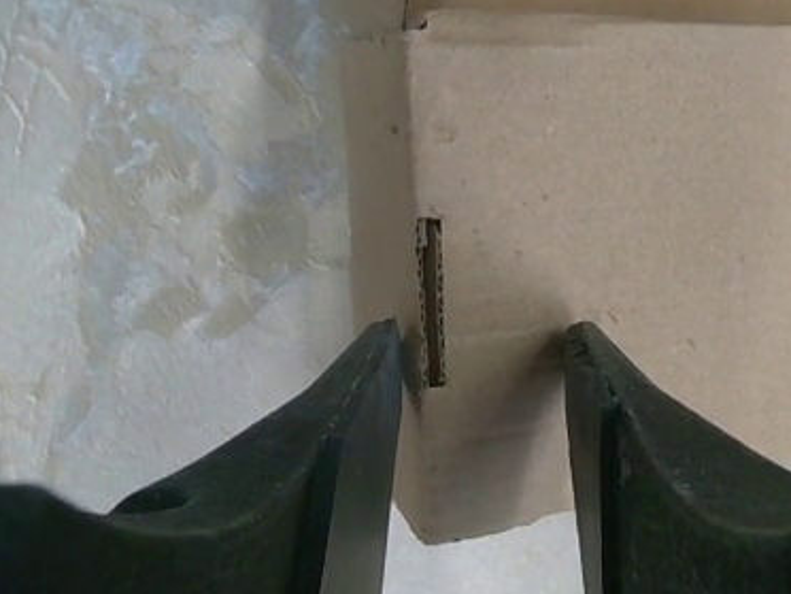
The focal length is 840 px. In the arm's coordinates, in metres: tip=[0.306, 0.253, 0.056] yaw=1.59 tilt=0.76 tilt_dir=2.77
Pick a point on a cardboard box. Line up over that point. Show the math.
Cardboard box: at (781, 107)
Going straight down, the gripper lands at: (479, 336)
Offset right in the picture ~ 0.061 m
Offset up in the picture ~ 0.039 m
Picture right, in the arm's axes = (cos(yaw), sin(yaw)) = (cos(1.59), sin(1.59)) = (-0.019, 1.000)
Picture up, in the arm's axes = (-sin(yaw), cos(yaw)) = (-1.000, -0.019)
Move = offset right * picture right + offset up * picture up = 0.061 * (-0.019, 1.000) + 0.039 * (-1.000, -0.019) = (-0.040, 0.060) m
New position = tip + move = (0.306, 0.253) + (-0.040, 0.060) = (0.266, 0.313) m
Length of the move = sqrt((-0.040)**2 + 0.060**2) = 0.072 m
Already lined up (within 0.02 m)? 0.072 >= 0.02, so no
